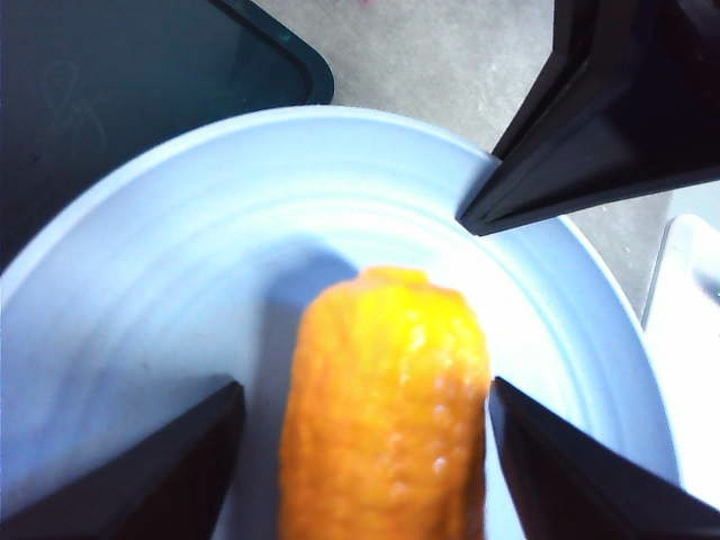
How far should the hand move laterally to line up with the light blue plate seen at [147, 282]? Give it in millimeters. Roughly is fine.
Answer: 52 mm left.
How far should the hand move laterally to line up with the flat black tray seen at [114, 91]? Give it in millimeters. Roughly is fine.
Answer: 121 mm left.
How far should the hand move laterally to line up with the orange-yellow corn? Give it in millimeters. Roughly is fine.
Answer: 2 mm right.
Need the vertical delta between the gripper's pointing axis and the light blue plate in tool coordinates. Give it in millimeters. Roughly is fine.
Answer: 27 mm up.
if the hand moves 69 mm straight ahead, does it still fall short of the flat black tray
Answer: Yes.
